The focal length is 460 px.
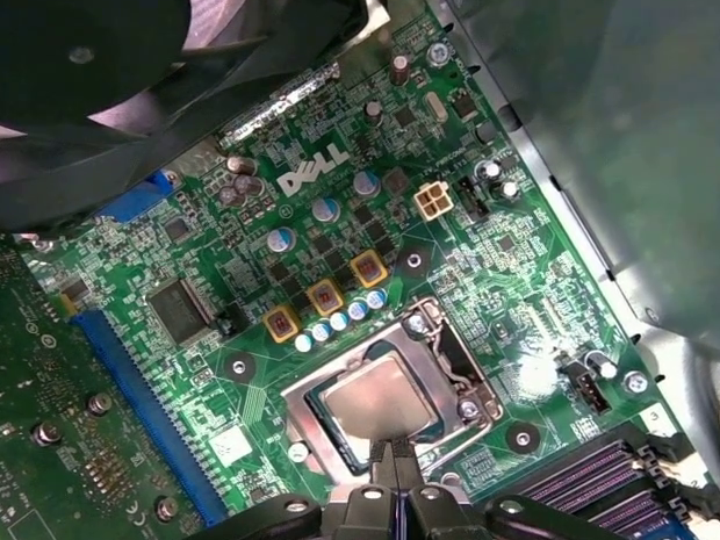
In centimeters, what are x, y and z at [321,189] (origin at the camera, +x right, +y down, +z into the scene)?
(-1.4, -2.9, 16.4)

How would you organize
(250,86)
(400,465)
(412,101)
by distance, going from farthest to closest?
(412,101) → (400,465) → (250,86)

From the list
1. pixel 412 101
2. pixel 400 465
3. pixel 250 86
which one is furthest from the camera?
pixel 412 101

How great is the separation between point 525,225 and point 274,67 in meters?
0.098

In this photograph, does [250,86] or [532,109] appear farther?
[532,109]

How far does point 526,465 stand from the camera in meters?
0.165

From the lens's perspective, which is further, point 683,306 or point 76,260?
point 76,260

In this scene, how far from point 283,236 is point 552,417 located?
0.115m

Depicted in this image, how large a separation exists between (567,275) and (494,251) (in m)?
0.027

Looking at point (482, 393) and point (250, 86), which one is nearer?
point (250, 86)

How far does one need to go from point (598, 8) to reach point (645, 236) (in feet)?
0.211

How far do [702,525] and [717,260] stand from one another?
3.77 inches

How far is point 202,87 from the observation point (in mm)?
110

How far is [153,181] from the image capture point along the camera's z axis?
6.38 inches

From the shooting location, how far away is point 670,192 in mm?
105

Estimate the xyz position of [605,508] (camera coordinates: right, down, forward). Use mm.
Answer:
(85, 83, 157)

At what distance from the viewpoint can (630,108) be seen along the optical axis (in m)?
0.102

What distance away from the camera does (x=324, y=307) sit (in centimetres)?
16.0

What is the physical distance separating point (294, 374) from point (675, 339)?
0.141 metres

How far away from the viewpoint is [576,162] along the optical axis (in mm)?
141

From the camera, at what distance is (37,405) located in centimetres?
13.0

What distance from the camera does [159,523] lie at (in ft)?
0.476

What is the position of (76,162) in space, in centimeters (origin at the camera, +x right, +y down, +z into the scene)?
(-6.5, -2.5, 10.5)
